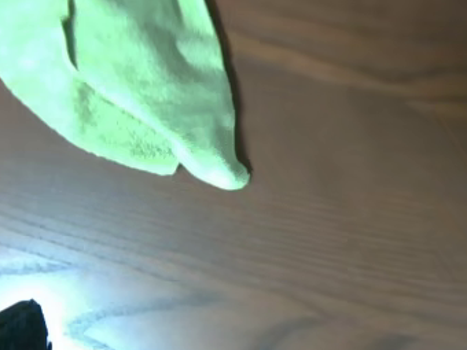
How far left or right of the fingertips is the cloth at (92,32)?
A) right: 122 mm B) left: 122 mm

B)

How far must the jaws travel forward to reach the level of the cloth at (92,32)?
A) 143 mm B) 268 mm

B)

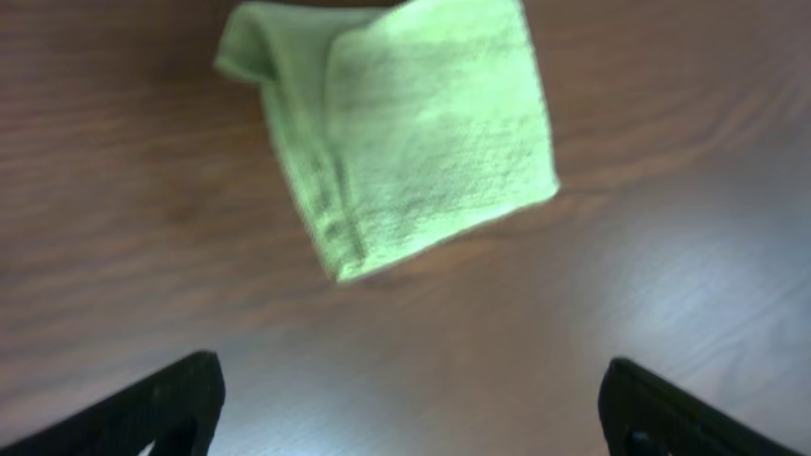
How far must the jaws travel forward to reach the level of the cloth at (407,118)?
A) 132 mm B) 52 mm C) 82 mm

A)

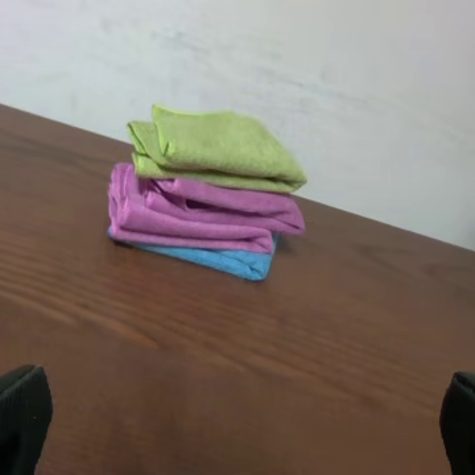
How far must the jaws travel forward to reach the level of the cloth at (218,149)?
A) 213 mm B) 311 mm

B)

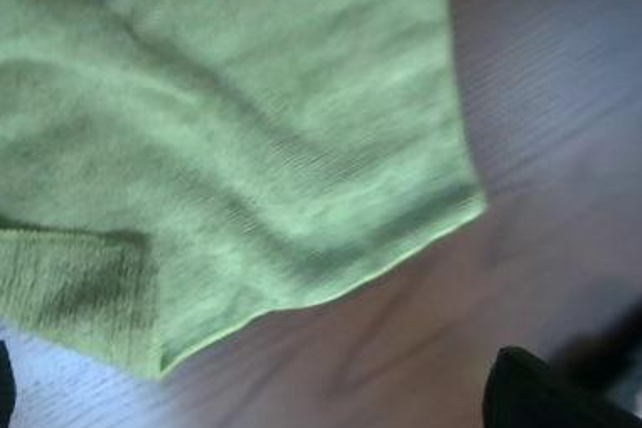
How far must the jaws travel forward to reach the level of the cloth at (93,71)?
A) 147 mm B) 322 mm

A)

